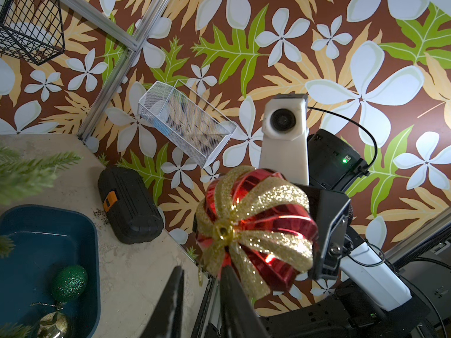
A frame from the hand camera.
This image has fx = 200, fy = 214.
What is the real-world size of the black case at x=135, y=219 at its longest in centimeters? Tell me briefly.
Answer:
Probably 25.4 cm.
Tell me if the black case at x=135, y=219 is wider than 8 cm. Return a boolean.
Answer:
true
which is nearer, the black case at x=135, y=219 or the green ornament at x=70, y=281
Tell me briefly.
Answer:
The green ornament, by the look of it.
